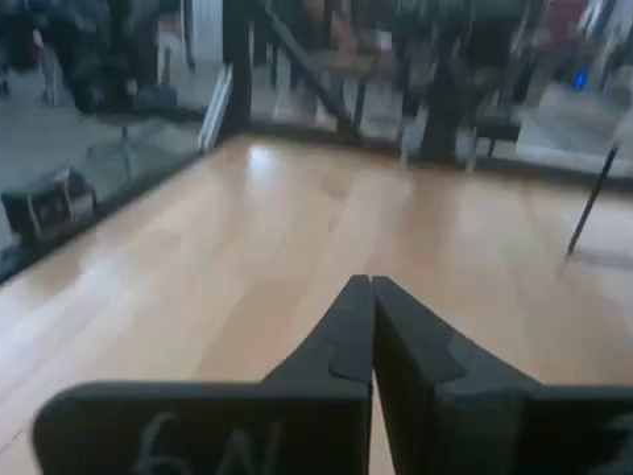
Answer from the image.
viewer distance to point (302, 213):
52 centimeters
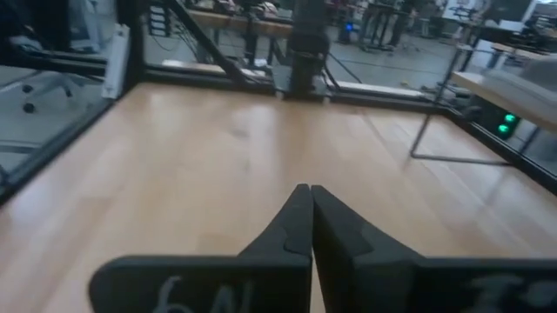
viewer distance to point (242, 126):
49 centimeters
